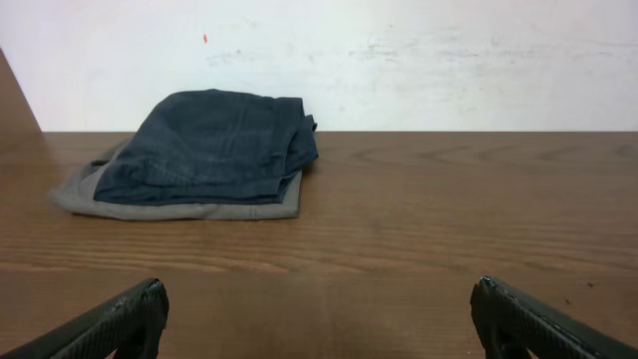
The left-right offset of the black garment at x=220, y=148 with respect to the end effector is 14.0 centimeters left.
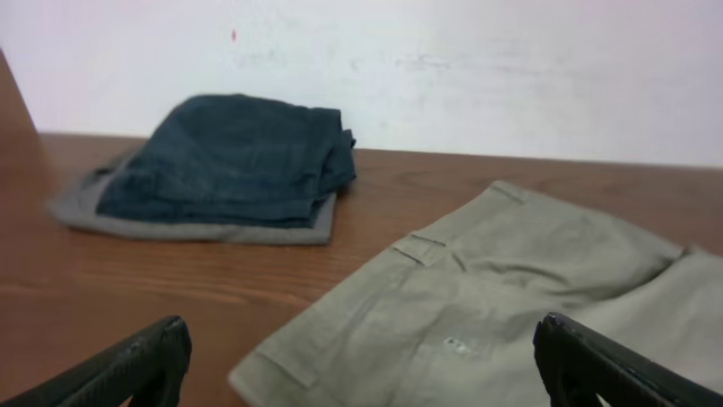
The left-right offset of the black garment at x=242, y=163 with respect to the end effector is 14.8 centimeters left.
